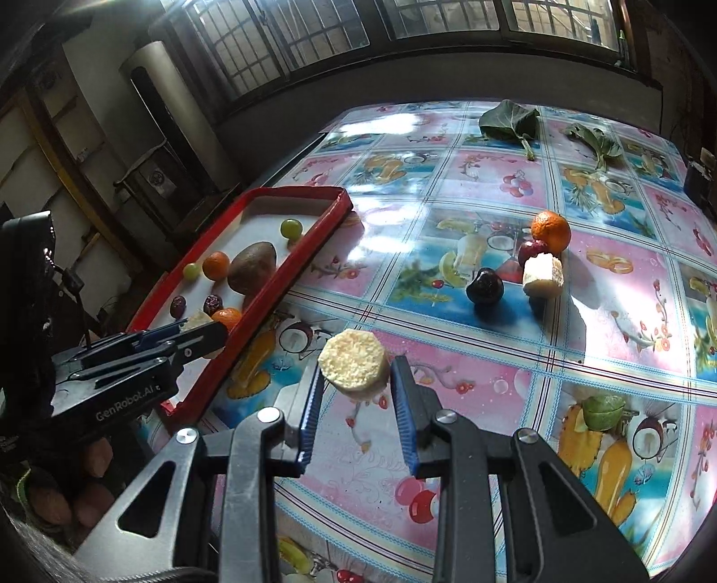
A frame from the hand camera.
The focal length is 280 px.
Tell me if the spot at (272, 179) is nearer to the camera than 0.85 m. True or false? true
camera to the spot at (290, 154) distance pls Its depth is about 0.539 m.
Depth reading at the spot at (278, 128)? Its depth is about 1.463 m.
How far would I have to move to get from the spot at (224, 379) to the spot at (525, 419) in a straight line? About 0.239 m, straight-line.
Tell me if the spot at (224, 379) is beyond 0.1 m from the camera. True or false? true
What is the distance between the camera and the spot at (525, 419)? Somewhere near 0.131 m.
